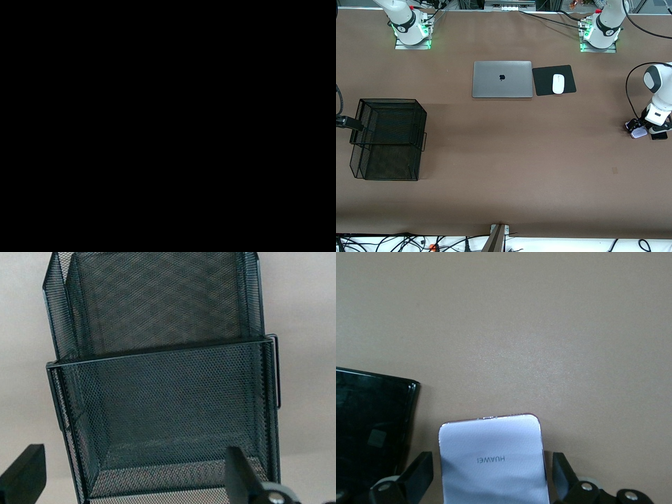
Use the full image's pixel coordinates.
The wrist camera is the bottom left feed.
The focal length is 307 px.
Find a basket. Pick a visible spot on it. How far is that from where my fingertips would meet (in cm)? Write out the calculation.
Where the fingertips would meet: pixel (138, 453), depth ~ 16.4 cm
Basket: pixel (164, 373), depth ~ 47.8 cm
Ahead = object depth - fingertip depth = 47.8 - 16.4 = 31.4 cm
Right of the fingertips ~ 2.1 cm
Down from the fingertips ~ -1.1 cm
Distance = sqrt(ahead**2 + right**2 + down**2) = sqrt(31.4**2 + 2.1**2 + (-1.1)**2) = 31.5 cm
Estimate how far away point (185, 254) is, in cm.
44.7
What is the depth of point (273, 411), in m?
0.356
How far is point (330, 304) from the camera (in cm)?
45.4
